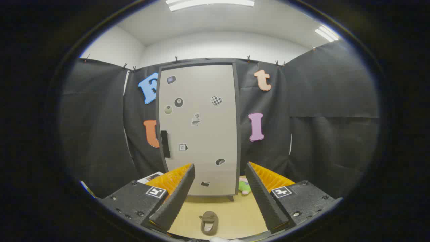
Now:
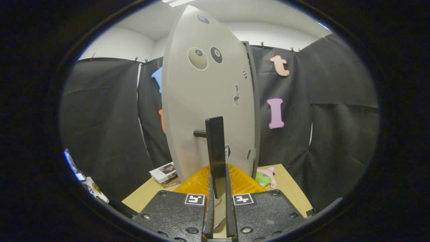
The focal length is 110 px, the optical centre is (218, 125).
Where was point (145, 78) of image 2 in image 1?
[131, 87]
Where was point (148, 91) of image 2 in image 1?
[134, 101]
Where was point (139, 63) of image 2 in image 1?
[128, 70]
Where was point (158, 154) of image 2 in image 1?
[143, 164]
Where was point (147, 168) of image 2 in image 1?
[134, 178]
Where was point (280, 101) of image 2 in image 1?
[260, 115]
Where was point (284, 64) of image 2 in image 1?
[267, 79]
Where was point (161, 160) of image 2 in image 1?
[147, 170]
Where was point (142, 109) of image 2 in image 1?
[127, 118]
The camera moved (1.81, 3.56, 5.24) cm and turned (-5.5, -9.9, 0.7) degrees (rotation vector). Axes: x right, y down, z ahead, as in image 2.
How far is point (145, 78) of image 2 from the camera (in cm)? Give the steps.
Same point in image 1: (131, 87)
Lens distortion: too large to triangulate
Estimated depth: about 93.8 cm
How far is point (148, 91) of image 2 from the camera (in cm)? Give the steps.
Same point in image 1: (134, 101)
Lens distortion: too large to triangulate
Estimated depth: about 95.5 cm
